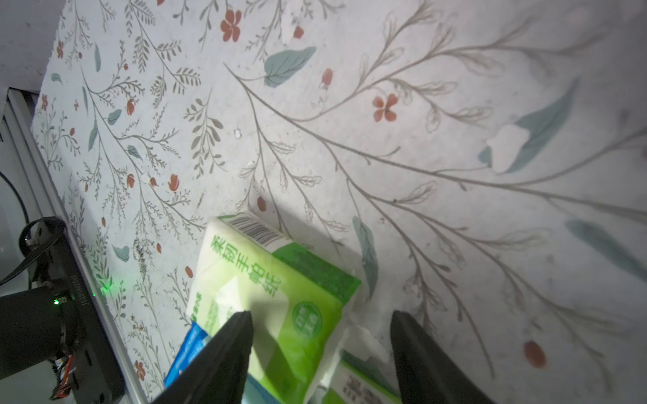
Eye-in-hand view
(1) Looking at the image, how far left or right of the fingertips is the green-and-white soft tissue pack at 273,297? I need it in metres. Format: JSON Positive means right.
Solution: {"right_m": -0.020}
